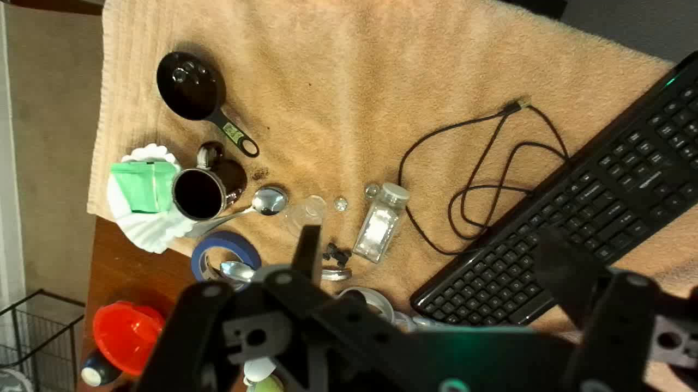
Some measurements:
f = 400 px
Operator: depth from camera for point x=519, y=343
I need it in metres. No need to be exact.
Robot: Maybe 0.09 m.
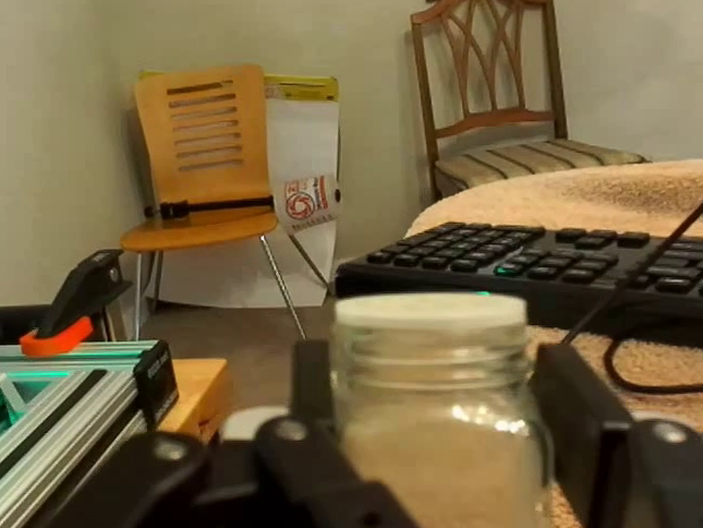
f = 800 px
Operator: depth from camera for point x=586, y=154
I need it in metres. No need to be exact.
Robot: Maybe 2.15 m.
